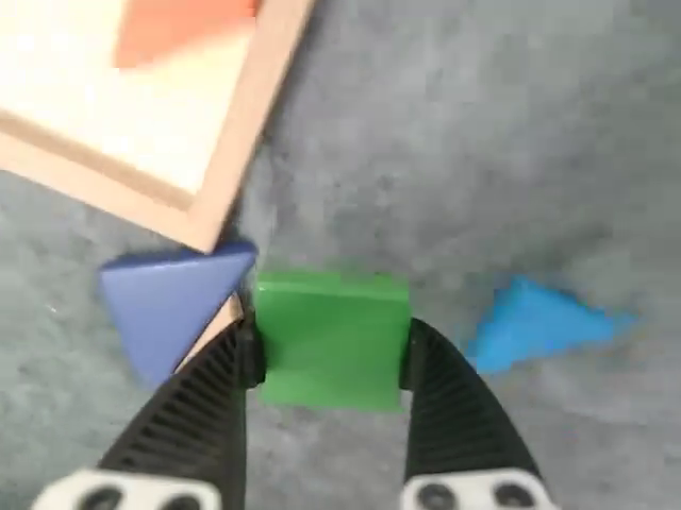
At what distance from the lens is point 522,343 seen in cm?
14.7

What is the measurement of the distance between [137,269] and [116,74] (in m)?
0.053

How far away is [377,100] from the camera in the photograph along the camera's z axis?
12.6 cm

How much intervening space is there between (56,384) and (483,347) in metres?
0.144

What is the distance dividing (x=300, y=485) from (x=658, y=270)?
0.144 metres

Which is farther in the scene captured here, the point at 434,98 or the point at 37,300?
the point at 37,300

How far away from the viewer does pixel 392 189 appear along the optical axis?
13.7cm

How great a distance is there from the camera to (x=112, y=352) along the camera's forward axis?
0.160 m

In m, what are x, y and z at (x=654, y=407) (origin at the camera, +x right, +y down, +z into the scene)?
(0.107, 0.053, 0.168)

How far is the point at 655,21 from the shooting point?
11.7 cm

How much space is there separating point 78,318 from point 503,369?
0.140m

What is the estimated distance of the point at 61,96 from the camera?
12.5cm

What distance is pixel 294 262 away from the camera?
0.479 ft

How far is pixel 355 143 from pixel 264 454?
0.118 meters

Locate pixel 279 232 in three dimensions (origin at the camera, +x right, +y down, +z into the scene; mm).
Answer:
(-21, -7, 142)

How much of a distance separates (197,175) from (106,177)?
23 millimetres

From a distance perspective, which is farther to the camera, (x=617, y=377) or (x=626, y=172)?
(x=617, y=377)

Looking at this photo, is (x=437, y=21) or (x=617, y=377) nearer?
(x=437, y=21)

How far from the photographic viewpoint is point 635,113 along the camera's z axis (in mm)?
127

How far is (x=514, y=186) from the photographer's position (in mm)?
136

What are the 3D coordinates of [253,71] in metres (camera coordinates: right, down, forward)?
(-0.023, -0.044, 0.116)
